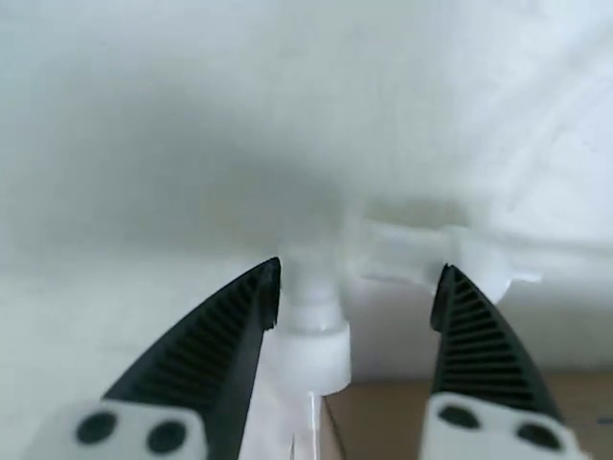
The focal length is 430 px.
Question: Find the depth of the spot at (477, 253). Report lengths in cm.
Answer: approx. 15.2 cm

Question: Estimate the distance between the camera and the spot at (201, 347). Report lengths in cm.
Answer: approx. 9.8 cm

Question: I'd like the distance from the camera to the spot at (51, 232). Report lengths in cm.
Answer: approx. 13.6 cm

